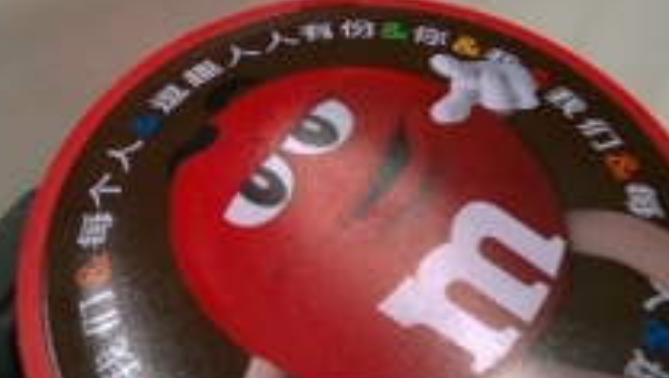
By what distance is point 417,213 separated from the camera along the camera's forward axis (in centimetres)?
5.8

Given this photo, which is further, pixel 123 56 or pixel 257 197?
pixel 123 56

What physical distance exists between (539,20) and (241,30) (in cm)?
9.0

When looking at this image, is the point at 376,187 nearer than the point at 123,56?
Yes

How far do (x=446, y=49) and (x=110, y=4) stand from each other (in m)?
0.042

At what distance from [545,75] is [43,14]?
0.056 meters

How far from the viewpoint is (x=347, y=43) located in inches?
2.73

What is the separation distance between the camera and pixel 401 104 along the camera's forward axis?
0.213 feet

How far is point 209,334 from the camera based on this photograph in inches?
2.06

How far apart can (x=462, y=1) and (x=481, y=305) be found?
3.20 inches

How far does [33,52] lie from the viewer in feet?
0.266

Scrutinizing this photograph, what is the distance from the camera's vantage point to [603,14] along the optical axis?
0.149m

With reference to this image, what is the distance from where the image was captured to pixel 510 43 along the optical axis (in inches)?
2.80

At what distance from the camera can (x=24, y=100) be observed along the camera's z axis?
0.279ft

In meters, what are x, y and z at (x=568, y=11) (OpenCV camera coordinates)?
(0.047, -0.037, 0.146)

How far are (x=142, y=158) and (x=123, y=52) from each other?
34 mm

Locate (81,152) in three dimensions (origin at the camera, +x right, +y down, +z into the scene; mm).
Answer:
(-23, -3, 61)

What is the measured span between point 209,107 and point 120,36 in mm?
30

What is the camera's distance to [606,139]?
0.065 meters

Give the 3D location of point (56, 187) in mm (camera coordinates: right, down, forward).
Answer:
(-25, 0, 60)
